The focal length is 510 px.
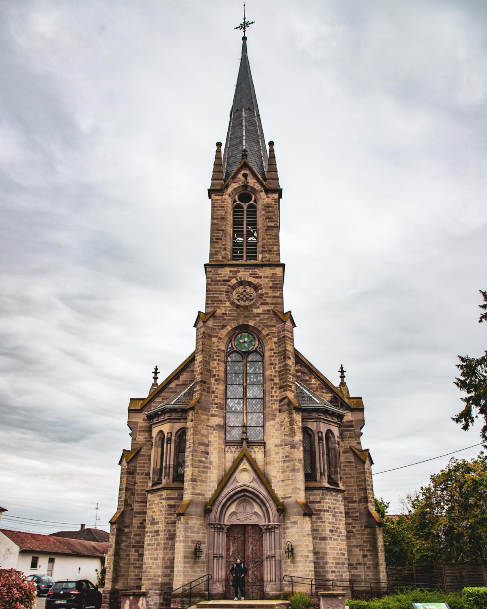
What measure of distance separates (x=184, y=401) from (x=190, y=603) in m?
8.29

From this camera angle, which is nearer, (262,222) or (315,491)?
(315,491)

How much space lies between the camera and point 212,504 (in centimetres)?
2059

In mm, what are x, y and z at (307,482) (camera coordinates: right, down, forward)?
(2718, 7616, 21969)

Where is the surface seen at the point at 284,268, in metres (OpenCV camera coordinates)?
(2.09, -1.82, 26.33)

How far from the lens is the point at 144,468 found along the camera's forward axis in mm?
24219

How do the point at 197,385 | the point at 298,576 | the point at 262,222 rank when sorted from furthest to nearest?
the point at 262,222 > the point at 197,385 > the point at 298,576

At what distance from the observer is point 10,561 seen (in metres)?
43.7

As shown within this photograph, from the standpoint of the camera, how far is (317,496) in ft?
70.8

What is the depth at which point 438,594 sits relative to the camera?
16891 millimetres

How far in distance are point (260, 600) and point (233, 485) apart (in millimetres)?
4254

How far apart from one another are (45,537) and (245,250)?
40.8 m

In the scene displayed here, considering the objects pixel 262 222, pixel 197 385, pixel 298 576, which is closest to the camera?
pixel 298 576

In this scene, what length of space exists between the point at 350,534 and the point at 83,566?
40882mm

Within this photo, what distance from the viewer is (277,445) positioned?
21.9m

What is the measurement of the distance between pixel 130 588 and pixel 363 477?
1135 cm

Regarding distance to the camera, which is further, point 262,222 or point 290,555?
point 262,222

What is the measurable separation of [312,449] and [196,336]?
7.42 m

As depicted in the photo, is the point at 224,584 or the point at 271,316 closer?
the point at 224,584

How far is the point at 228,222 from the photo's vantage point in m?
27.6

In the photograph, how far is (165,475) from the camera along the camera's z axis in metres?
22.2

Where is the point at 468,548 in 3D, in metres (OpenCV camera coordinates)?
(13.20, 14.32, 30.17)

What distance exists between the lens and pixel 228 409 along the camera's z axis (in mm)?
23156
